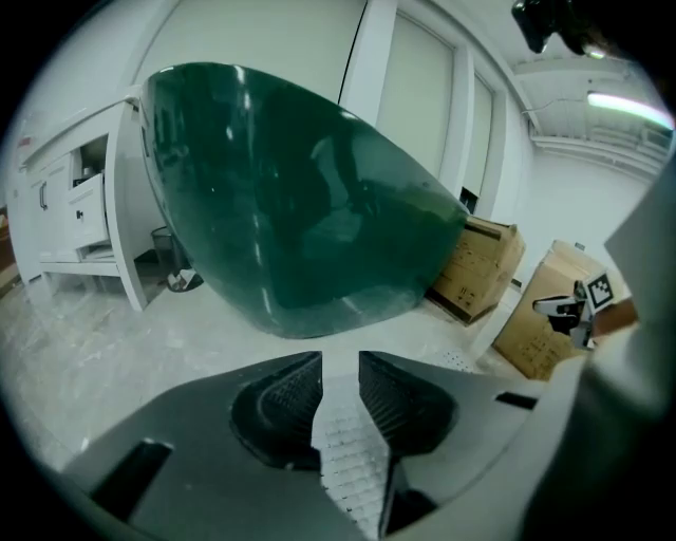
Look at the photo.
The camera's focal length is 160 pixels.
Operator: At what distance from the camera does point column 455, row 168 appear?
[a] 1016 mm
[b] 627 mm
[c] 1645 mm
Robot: a
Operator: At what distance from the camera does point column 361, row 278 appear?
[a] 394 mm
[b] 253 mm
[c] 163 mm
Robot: a
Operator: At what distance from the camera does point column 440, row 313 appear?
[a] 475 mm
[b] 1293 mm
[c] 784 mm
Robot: c
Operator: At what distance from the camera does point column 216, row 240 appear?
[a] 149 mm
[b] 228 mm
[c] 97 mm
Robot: b
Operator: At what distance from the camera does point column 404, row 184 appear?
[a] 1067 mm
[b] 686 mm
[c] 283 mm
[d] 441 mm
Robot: c
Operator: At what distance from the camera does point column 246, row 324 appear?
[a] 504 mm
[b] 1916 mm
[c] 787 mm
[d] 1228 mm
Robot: a
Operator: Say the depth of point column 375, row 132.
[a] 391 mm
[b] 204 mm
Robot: b
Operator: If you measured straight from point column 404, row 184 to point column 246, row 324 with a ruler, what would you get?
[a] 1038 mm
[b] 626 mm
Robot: b
